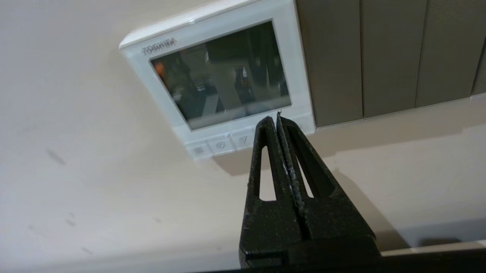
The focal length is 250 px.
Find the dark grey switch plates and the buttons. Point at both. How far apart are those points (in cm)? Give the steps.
Dark grey switch plates: pixel (390, 57), depth ≈ 12.0 cm
Buttons: pixel (221, 145), depth ≈ 15.8 cm
Gap in the image plane ≈ 9.9 cm
Depth gap = 15.8 - 12.0 = 3.8 cm
Total distance = √(gap in the image plane² + depth gap²) = √(9.9² + 3.8²) = 10.6 cm
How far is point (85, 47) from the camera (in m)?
0.132
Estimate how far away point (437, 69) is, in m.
0.123
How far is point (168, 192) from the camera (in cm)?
22.1
